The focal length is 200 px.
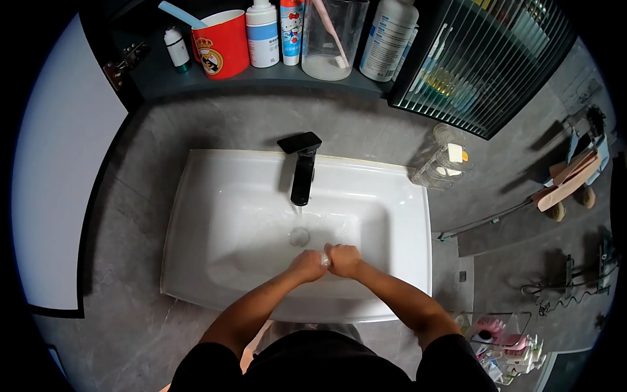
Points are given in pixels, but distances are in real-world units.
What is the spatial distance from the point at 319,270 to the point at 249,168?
0.368 meters

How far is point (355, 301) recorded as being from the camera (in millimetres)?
490

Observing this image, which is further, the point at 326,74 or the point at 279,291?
the point at 279,291

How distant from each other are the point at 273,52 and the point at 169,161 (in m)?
0.433

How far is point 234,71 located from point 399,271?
612 millimetres

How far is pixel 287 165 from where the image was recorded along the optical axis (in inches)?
23.63

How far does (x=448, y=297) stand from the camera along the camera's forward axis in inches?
53.31

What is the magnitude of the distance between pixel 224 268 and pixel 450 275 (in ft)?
5.664

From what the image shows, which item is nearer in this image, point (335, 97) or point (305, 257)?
point (335, 97)

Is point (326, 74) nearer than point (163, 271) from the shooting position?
Yes

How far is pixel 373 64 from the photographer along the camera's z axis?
24.0cm

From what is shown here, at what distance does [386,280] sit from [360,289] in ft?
0.487

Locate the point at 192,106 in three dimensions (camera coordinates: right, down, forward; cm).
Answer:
(-31.5, -23.9, 38.1)

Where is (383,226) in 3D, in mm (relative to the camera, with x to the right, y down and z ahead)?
(192, 71, 588)

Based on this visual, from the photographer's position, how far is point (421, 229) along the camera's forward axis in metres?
0.567

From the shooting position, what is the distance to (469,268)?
141.9 centimetres

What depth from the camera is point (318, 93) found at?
0.373m

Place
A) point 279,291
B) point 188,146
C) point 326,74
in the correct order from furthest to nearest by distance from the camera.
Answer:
point 188,146 → point 279,291 → point 326,74

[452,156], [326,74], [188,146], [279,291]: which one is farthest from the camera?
[188,146]

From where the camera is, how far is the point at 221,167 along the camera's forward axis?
57.1cm

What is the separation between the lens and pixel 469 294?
1.380 m

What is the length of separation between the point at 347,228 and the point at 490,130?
51.4cm

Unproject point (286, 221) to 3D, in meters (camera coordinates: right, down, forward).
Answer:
(-0.109, 0.057, 0.638)
